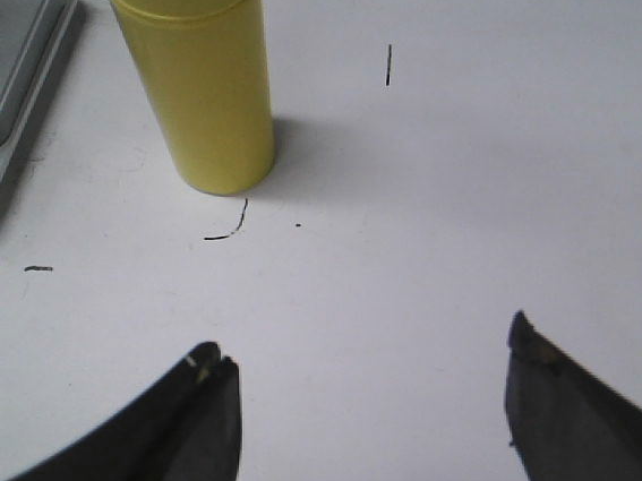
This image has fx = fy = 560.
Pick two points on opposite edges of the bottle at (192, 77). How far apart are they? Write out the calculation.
Actual size ~ 5.8 cm
Edges: (142, 82), (266, 72)
Size in pixels = sqrt((266 - 142)**2 + (82 - 72)**2) = 124 px
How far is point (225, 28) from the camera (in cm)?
23.1
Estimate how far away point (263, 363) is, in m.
0.302
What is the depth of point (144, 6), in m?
0.214
